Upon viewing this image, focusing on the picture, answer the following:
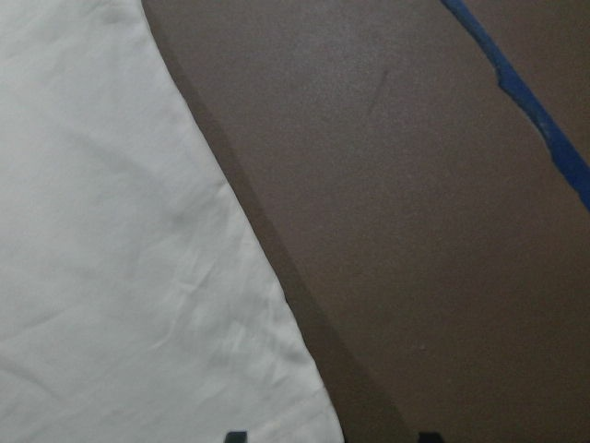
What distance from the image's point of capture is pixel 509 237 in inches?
6.82

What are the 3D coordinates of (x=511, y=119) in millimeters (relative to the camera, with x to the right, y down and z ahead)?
(94, -44, 186)

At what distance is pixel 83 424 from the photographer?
0.196 metres

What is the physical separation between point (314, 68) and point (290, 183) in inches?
2.45

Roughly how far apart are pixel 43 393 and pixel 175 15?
216 millimetres

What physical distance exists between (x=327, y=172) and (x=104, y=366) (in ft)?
0.458

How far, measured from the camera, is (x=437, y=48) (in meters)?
0.204

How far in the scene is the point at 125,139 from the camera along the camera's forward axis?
23.3cm

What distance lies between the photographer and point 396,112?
0.200 m

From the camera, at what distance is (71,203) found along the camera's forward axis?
232 mm

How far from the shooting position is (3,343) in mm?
219

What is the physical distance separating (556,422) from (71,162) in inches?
10.18

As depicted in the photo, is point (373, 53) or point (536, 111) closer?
point (536, 111)

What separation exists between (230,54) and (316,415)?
185mm

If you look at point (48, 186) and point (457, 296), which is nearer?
point (457, 296)

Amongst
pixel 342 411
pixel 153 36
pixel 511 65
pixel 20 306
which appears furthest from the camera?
pixel 153 36

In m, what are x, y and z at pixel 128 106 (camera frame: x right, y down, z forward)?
(-0.094, -0.064, 0.239)

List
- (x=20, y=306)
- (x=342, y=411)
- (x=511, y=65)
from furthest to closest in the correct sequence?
1. (x=20, y=306)
2. (x=511, y=65)
3. (x=342, y=411)

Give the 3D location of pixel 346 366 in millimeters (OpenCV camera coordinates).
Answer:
(21, 60, 176)

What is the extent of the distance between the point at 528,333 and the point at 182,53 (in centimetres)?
22.1

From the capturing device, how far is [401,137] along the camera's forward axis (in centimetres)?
19.6

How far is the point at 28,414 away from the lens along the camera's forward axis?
0.205 meters

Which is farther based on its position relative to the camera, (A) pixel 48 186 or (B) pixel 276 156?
(A) pixel 48 186
